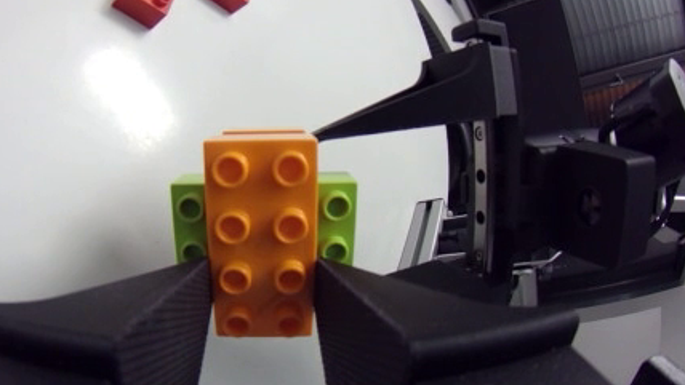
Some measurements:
Give the depth of pixel 252,146 relative to the camera. No need to be exact.
95 millimetres.
Which sits in front relative to the camera, pixel 180,350 or pixel 298,307?
Pixel 180,350.
Is pixel 213,182 or is pixel 232,90 the farther one from the camera?
Pixel 232,90.
Please tell me the depth of pixel 138,286 as seen from the camera. No need to be exact.
64 millimetres.
Camera-to-pixel 447,344 range? No need to be exact.
43 millimetres.
How far does pixel 138,286 sit from pixel 298,307? No need to be exact.
55 millimetres.
